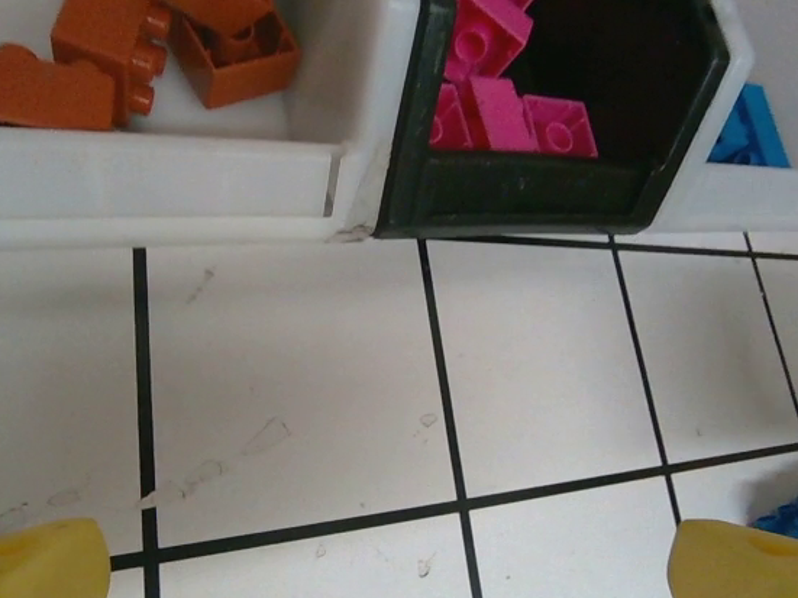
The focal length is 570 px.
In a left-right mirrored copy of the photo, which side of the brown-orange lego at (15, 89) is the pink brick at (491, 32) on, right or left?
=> Left
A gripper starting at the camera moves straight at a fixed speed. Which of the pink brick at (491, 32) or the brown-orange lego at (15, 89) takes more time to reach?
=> The pink brick
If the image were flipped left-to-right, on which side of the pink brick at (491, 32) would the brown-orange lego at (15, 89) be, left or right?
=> Right
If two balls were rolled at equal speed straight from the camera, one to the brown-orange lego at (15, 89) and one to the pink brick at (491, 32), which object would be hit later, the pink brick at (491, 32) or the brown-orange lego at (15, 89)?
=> The pink brick
